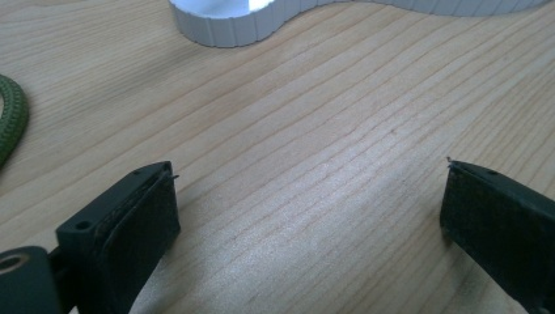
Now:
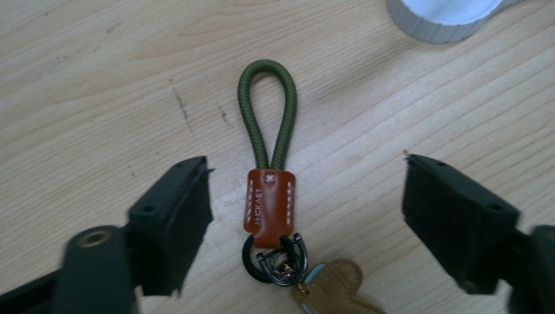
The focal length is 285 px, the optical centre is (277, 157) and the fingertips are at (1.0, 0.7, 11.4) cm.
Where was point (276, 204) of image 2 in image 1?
out of view
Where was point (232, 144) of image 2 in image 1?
out of view
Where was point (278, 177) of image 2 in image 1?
out of view
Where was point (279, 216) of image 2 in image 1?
out of view
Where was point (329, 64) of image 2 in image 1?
[88, 78]
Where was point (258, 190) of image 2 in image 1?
out of view
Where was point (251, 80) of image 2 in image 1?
out of view
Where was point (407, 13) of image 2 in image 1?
[177, 12]
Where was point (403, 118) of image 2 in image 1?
[174, 133]
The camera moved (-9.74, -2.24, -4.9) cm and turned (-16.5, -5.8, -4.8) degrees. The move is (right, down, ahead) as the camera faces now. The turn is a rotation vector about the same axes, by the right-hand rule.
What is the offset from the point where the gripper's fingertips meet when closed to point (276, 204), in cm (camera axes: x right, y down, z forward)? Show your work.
Match in image 1: out of view, so can't triangulate
Estimated depth ~ 14.4 cm
Right of the camera = (x - centre x) * depth / focal length = (276 - 277) * 14.4 / 285 = -0.1 cm
Down from the camera = (y - centre y) * depth / focal length = (204 - 157) * 14.4 / 285 = 2.4 cm
From the fingertips = (right, down, depth) - fingertips = (-0.1, 2.4, 14.4) - (1.0, 0.7, 11.4) = (-1.1, 1.7, 3.0) cm
Between the fingers? no
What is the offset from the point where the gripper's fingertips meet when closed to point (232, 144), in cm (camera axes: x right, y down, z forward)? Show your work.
Match in image 1: out of view, so can't triangulate
Estimated depth ~ 16.2 cm
Right of the camera = (x - centre x) * depth / focal length = (232 - 277) * 16.2 / 285 = -2.6 cm
Down from the camera = (y - centre y) * depth / focal length = (144 - 157) * 16.2 / 285 = -0.7 cm
From the fingertips = (right, down, depth) - fingertips = (-2.6, -0.7, 16.2) - (1.0, 0.7, 11.4) = (-3.6, -1.4, 4.8) cm
Between the fingers? no
